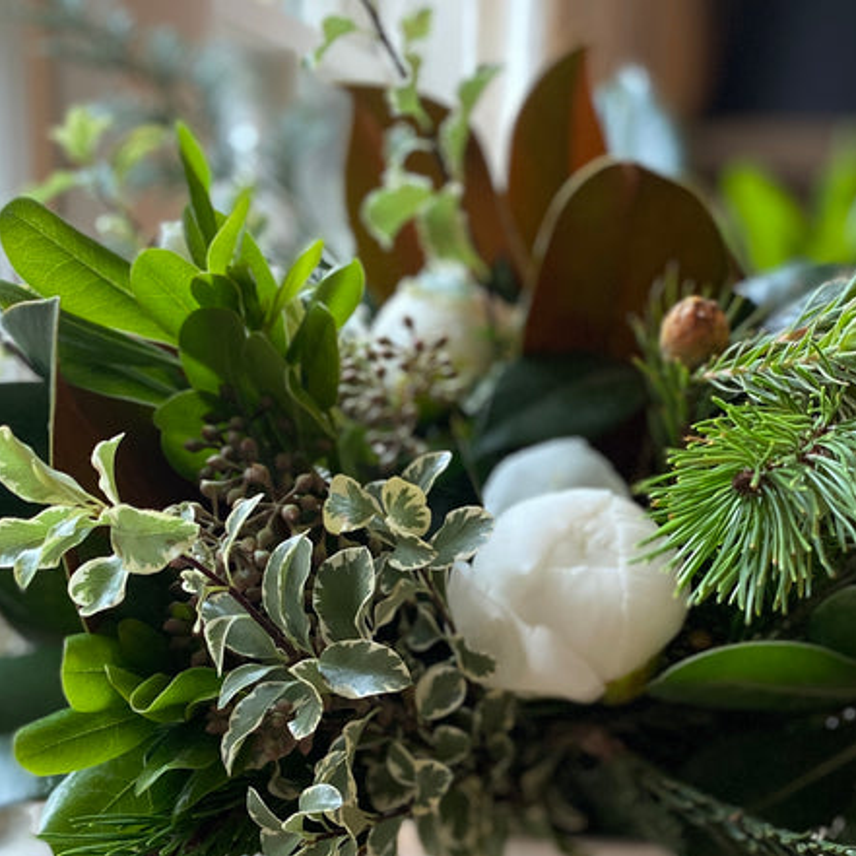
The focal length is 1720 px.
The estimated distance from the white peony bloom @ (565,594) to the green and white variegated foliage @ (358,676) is 8.6cm.
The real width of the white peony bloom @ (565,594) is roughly 6.5cm.
